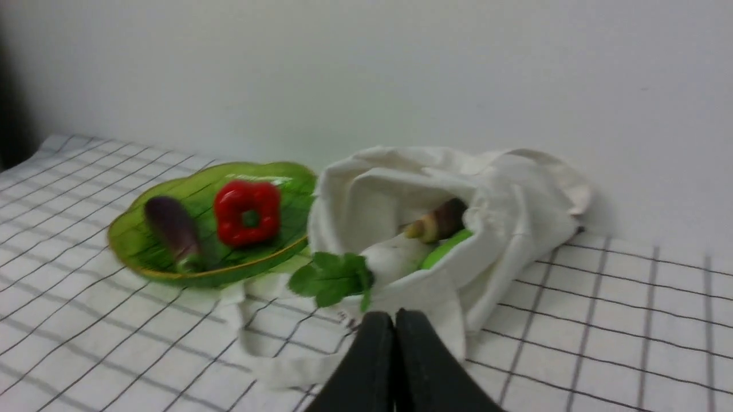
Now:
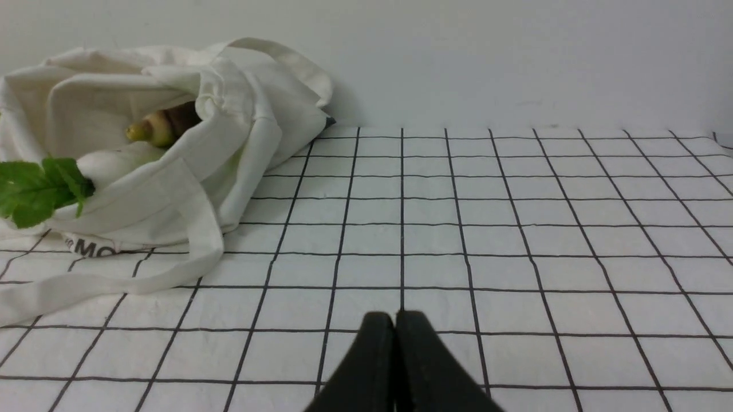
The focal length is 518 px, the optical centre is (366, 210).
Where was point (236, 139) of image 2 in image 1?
[494, 251]
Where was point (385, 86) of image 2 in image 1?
[645, 202]
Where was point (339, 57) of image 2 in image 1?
[600, 168]
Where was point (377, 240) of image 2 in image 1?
[613, 383]
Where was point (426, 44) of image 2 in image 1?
[702, 171]
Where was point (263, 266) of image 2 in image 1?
[498, 385]
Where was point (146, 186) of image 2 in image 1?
[414, 286]
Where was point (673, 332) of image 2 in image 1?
out of view
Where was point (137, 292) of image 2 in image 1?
hidden
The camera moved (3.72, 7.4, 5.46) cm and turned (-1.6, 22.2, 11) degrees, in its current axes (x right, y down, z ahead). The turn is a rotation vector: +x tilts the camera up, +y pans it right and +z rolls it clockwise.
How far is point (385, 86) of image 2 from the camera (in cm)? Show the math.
Match in image 1: (645, 202)
Lens distortion: small
Corrected for the turn = (645, 202) rotated by (1.6, -22.2, -11) degrees = (416, 160)
Shift in y = 160 - 86 = 74 px
Pixels from centre = 160 - 210 = -50 px
Depth = (focal length × move down - pixels from centre × move ahead) / shift = (518 × 7.4 - (-50) × 5.46) / 74 = (3833.2 - (-273)) / 74 = 4106.2 / 74 = 55.5 cm
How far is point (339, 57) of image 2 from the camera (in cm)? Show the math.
Match in image 1: (600, 168)
Lens distortion: small
Corrected for the turn = (600, 168) rotated by (1.6, -22.2, -11) degrees = (374, 136)
Shift in y = 136 - 57 = 79 px
Pixels from centre = 136 - 210 = -74 px
Depth = (focal length × move down - pixels from centre × move ahead) / shift = (518 × 7.4 - (-74) × 5.46) / 79 = (3833.2 - (-404.04)) / 79 = 4237.24 / 79 = 53.6 cm
